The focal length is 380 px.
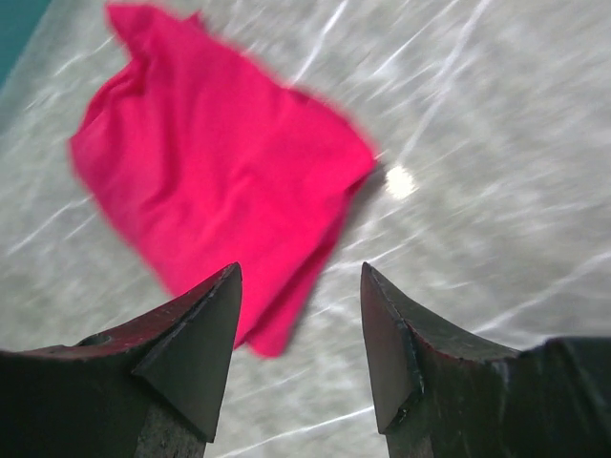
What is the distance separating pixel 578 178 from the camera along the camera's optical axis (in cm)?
23.9

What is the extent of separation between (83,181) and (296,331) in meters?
0.234

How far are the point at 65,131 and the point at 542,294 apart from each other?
18.40 inches

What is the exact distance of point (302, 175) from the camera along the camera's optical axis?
0.876 feet

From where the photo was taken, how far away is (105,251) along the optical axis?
0.373m

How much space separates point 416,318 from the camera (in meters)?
0.092

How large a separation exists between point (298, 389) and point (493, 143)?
9.27 inches

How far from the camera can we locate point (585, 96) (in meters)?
0.239

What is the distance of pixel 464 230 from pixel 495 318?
0.063 metres

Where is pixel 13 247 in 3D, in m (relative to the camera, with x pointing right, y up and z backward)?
(-0.339, -0.023, -0.420)

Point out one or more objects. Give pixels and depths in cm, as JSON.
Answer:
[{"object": "shirt", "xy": [210, 162], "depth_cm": 29.7}]

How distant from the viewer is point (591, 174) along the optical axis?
23.7 cm

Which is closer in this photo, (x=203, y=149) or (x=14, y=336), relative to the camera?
(x=203, y=149)

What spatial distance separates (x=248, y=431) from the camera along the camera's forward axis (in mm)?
313

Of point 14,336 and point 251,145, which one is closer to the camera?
point 251,145

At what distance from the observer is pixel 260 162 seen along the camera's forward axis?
0.919 feet

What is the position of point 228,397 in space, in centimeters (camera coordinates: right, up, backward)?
(-7.2, -14.6, -32.0)

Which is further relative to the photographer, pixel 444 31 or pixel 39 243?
pixel 39 243
